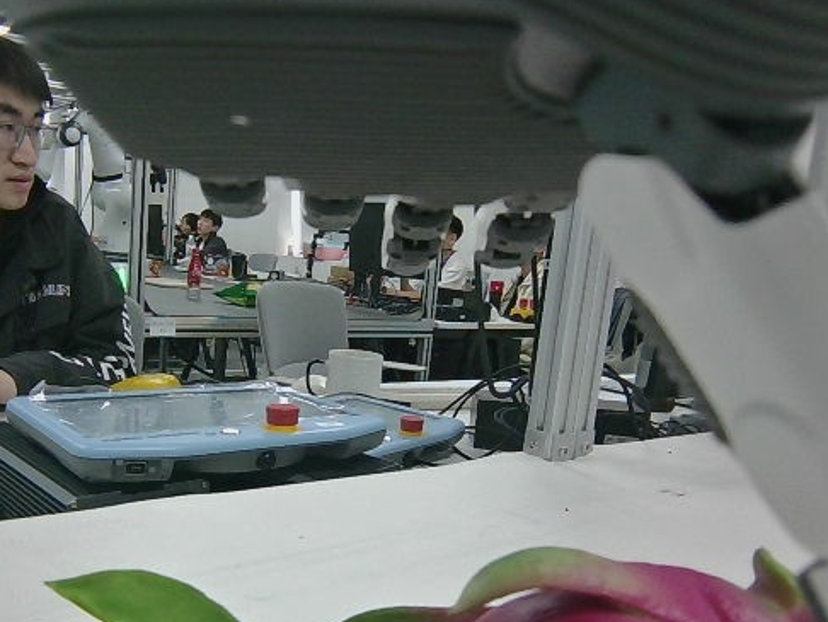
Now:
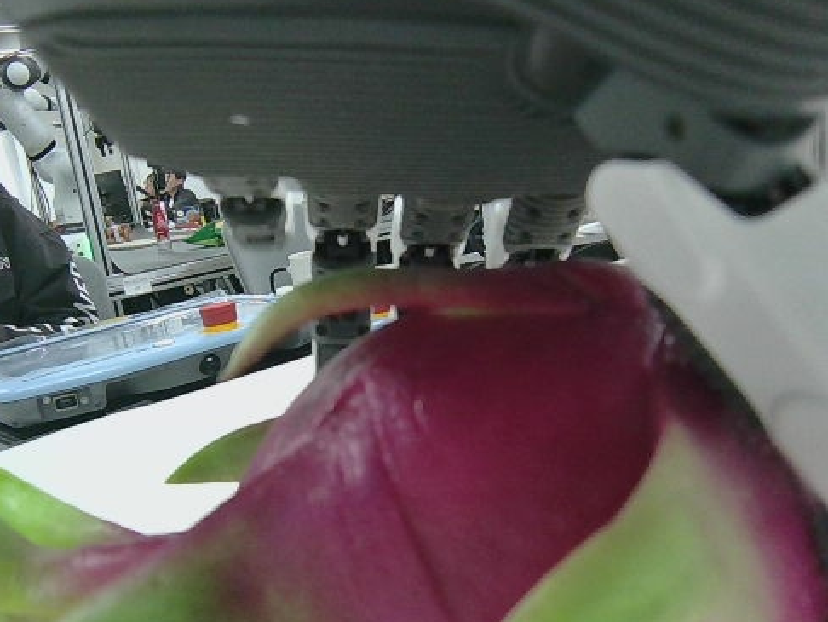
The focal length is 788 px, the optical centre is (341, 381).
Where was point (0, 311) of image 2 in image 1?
[49, 333]
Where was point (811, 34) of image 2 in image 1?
on the gripper
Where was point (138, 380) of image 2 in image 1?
[202, 462]
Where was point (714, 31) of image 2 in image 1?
on the gripper
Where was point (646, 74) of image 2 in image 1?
on the gripper
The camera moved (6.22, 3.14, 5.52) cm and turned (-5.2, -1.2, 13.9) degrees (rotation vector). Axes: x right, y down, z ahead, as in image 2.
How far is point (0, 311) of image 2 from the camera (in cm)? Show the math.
Same point in image 1: (49, 333)
Lens distortion: small
With the camera's turn undone = (49, 333) rotated by (5.2, 1.2, -13.9) degrees = (54, 332)
Parallax in x = 54 - 0 = 54 px
Pixels from centre = 54 - 341 = -287 px
Depth = (focal length * move right - pixels from centre * move ahead) / parallax = (788 * 6.22 - (-287) * 5.52) / 54 = (4901.36 - (-1584.24)) / 54 = 6485.6 / 54 = 120.1 cm
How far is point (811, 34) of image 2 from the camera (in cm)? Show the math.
Same point in image 1: it moves with the camera, so can't triangulate
Depth ≈ 6.4 cm
